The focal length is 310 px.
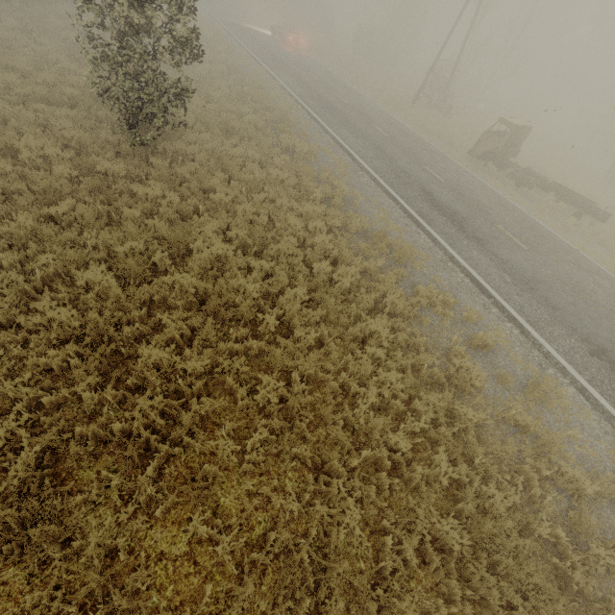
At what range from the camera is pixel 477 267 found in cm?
984

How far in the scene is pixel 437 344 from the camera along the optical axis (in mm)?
7289

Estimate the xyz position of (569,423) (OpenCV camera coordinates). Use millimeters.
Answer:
(5642, 2495, 6625)

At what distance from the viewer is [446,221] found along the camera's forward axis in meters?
11.5

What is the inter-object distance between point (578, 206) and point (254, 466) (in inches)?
810

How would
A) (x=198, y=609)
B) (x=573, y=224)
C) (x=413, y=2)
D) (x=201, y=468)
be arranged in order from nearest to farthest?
1. (x=198, y=609)
2. (x=201, y=468)
3. (x=573, y=224)
4. (x=413, y=2)

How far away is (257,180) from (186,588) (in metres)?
9.84

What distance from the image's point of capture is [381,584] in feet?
13.1

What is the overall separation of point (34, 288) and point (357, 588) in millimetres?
7250

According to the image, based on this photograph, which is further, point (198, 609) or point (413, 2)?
point (413, 2)

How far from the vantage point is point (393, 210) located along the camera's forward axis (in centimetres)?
1151

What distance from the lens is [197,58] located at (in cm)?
873

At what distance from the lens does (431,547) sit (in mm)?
4586

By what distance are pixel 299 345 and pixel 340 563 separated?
3300mm

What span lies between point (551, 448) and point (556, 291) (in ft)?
20.5

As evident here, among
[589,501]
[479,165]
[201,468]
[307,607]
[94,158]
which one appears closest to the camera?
[307,607]

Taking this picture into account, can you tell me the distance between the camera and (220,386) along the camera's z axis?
5.45 metres

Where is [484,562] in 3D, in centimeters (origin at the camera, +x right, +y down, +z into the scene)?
(241, 346, 418)

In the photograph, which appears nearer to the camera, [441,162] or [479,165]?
[441,162]

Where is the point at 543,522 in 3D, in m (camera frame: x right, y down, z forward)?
(3.75, 3.42, 4.89)

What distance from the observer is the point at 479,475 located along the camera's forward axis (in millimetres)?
5328

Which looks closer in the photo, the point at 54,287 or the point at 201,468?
the point at 201,468

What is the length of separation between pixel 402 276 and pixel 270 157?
23.4 ft
